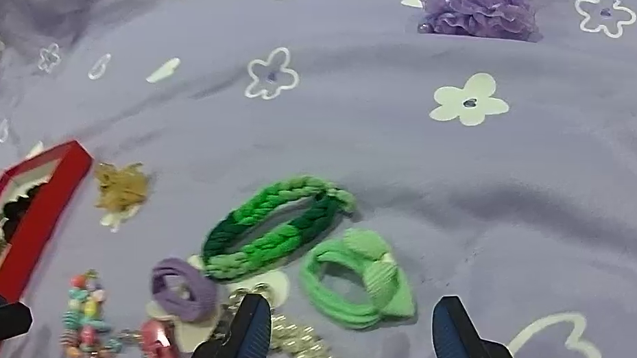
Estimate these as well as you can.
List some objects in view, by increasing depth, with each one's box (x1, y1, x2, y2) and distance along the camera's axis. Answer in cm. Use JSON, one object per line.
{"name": "green braided headband", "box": [301, 228, 416, 329], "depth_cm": 17.1}
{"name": "purple hair tie", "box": [152, 258, 217, 322], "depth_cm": 18.9}
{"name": "green braided headband", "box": [202, 176, 354, 281], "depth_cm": 20.4}

